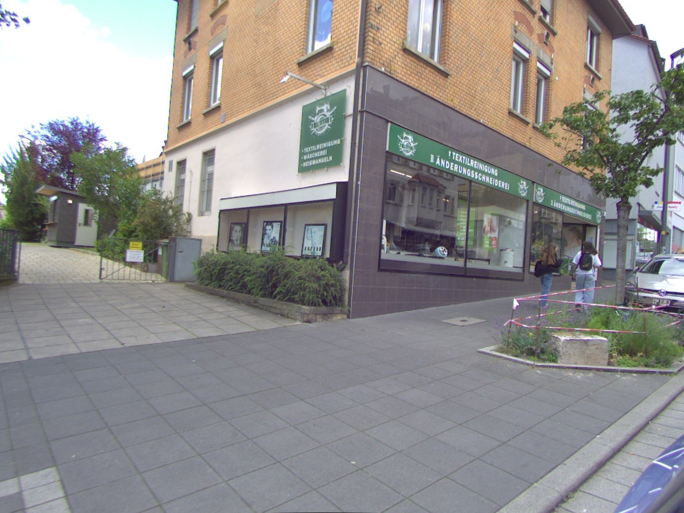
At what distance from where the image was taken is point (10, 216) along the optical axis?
37.2 m

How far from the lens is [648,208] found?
19.7m

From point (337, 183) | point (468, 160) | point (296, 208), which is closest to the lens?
point (337, 183)

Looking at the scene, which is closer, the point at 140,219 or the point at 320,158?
the point at 320,158

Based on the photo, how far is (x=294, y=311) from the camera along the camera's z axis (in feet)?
25.2

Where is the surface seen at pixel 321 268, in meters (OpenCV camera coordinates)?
(-0.41, 0.23, 8.30)

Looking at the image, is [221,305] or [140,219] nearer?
[221,305]

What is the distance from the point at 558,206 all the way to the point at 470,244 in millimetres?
4406

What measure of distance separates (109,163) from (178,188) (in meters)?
4.36

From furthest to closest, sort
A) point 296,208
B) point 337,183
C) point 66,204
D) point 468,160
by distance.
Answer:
point 66,204, point 468,160, point 296,208, point 337,183

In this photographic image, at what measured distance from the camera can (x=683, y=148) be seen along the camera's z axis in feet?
87.9

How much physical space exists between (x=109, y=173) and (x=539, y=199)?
16.4 meters

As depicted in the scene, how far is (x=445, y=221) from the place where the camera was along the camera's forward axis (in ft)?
39.1

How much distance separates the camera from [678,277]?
31.9 ft

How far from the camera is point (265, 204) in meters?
9.94

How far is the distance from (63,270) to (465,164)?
1104 centimetres

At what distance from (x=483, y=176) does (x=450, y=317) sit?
4.21 meters

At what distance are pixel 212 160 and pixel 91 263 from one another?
5.24 meters

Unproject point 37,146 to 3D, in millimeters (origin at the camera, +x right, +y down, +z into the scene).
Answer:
(-19683, -6809, 26645)

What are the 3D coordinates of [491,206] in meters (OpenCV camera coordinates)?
(4.73, -1.53, 13.65)

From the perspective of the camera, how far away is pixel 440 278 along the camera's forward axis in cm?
987

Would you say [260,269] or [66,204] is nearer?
[260,269]

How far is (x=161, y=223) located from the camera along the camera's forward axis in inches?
534
